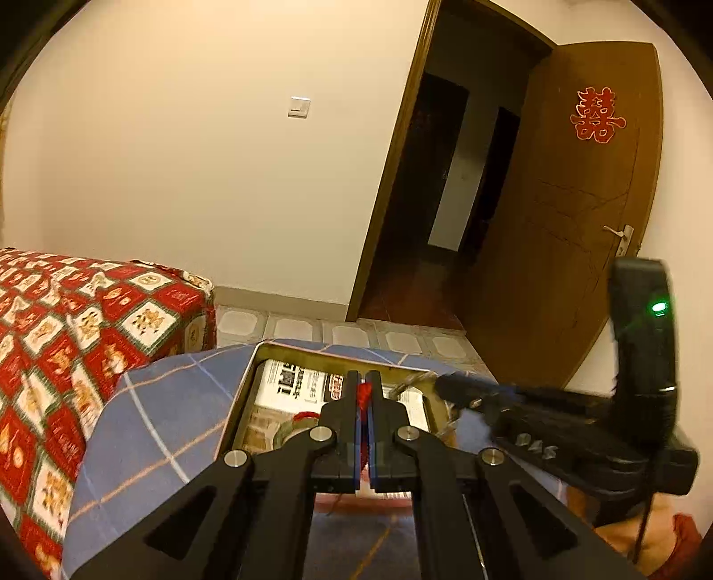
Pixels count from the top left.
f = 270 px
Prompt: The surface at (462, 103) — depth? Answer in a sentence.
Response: The surface at (462, 103) appears at a camera distance of 2.26 m.

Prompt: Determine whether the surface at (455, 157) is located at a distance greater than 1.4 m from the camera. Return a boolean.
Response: True

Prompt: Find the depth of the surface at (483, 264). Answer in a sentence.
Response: From where the picture was taken, the surface at (483, 264) is about 1.64 m away.

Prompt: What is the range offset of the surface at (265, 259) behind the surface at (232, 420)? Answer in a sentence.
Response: The distance from the camera to the surface at (265, 259) exceeds that to the surface at (232, 420) by 1.11 m.

